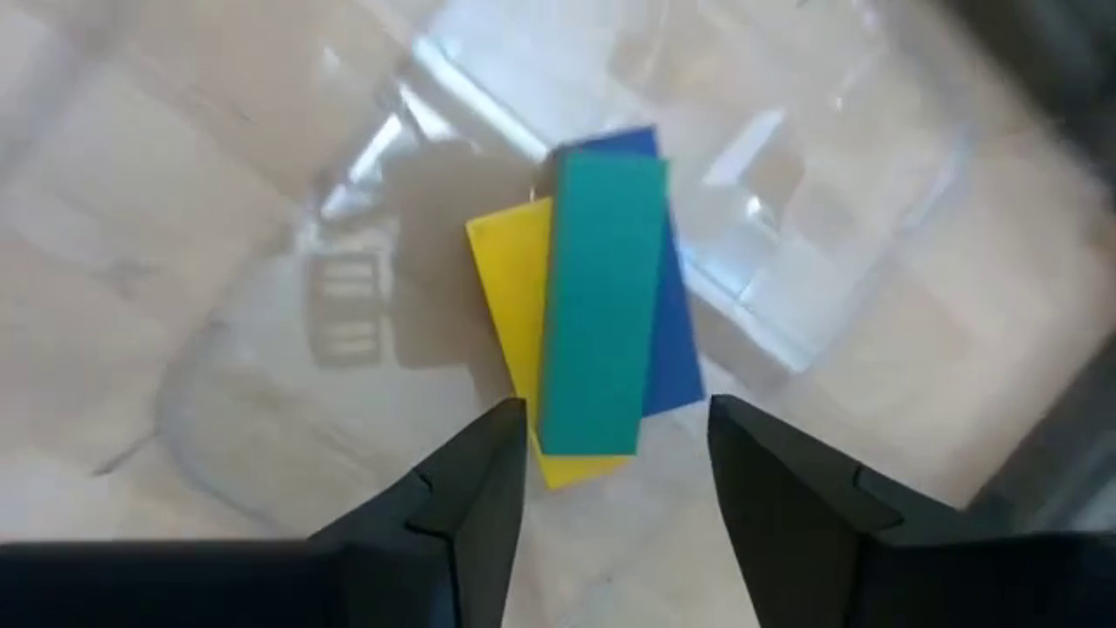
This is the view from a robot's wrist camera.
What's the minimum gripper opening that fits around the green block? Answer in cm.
2.7cm

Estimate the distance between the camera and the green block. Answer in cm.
13.8cm

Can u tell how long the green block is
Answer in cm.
7.6cm

